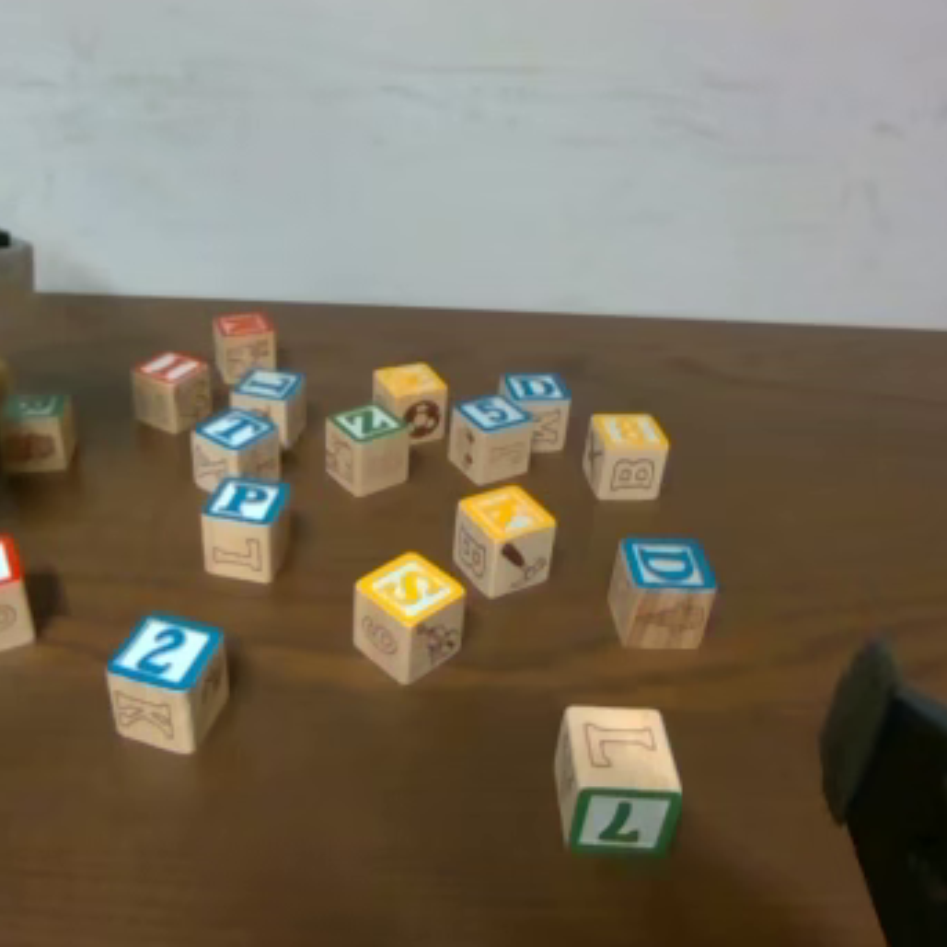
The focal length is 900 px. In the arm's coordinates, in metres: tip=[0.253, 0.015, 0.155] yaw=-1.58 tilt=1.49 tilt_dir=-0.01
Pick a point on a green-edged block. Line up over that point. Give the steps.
Green-edged block: pixel (628, 818)
Spot straight below the gripper: below the picture
Offset right in the picture ≈ 0.076 m
Offset up in the picture ≈ 0.106 m
Picture right, in the arm's axes = (cos(yaw), sin(yaw)) = (cos(-1.58), sin(-1.58)) = (-0.009, -1.000)
Picture up, in the arm's axes = (-sin(yaw), cos(yaw)) = (1.000, -0.009)
Move = offset right * picture right + offset up * picture up = 0.076 * (-0.009, -1.000) + 0.106 * (1.000, -0.009) = (0.105, -0.077) m
Target = tip + move = (0.253, 0.015) + (0.105, -0.077) = (0.358, -0.062) m
Length of the move = sqrt(0.105^2 + (-0.077)^2) = 0.130 m
Lined up to begin with (within 0.02 m)? 0.130 >= 0.02, so no
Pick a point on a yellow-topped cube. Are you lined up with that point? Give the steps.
Yellow-topped cube: pixel (407, 597)
Spot straight below the gripper: below the picture
Offset right in the picture ≈ 0.014 m
Offset up in the picture ≈ 0.181 m
Picture right, in the arm's axes = (cos(yaw), sin(yaw)) = (cos(-1.58), sin(-1.58)) = (-0.009, -1.000)
Picture up, in the arm's axes = (-sin(yaw), cos(yaw)) = (1.000, -0.009)
Move = offset right * picture right + offset up * picture up = 0.014 * (-0.009, -1.000) + 0.181 * (1.000, -0.009) = (0.181, -0.016) m
Target = tip + move = (0.253, 0.015) + (0.181, -0.016) = (0.434, -0.001) m
Length of the move = sqrt(0.181^2 + (-0.016)^2) = 0.182 m
Lined up (within 0.02 m)? 0.182 >= 0.02, so no
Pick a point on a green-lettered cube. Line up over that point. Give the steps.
Green-lettered cube: pixel (614, 755)
Spot straight below the gripper: below the picture
Offset right in the picture ≈ 0.072 m
Offset up in the picture ≈ 0.115 m
Picture right, in the arm's axes = (cos(yaw), sin(yaw)) = (cos(-1.58), sin(-1.58)) = (-0.009, -1.000)
Picture up, in the arm's axes = (-sin(yaw), cos(yaw)) = (1.000, -0.009)
Move = offset right * picture right + offset up * picture up = 0.072 * (-0.009, -1.000) + 0.115 * (1.000, -0.009) = (0.114, -0.073) m
Target = tip + move = (0.253, 0.015) + (0.114, -0.073) = (0.367, -0.058) m
Length of the move = sqrt(0.114^2 + (-0.073)^2) = 0.135 m
Lined up to begin with (within 0.02 m)? 0.135 >= 0.02, so no
